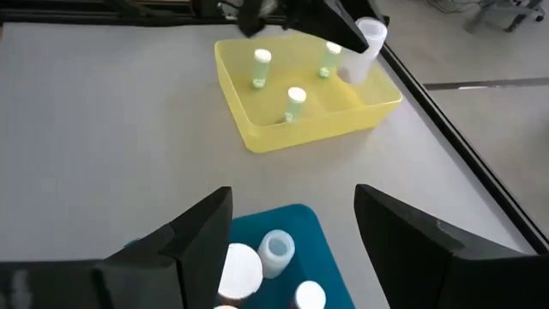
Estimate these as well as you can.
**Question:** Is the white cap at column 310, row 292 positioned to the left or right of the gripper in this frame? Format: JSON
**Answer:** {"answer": "right"}

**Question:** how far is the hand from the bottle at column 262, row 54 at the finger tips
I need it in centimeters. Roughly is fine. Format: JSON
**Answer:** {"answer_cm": 37}

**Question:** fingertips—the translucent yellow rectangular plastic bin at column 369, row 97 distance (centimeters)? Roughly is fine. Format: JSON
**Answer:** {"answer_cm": 41}

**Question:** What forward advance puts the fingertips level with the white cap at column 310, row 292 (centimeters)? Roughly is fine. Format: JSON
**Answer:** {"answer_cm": 9}

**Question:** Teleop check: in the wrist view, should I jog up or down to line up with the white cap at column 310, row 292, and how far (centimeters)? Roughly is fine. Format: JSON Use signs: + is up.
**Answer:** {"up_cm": -14}

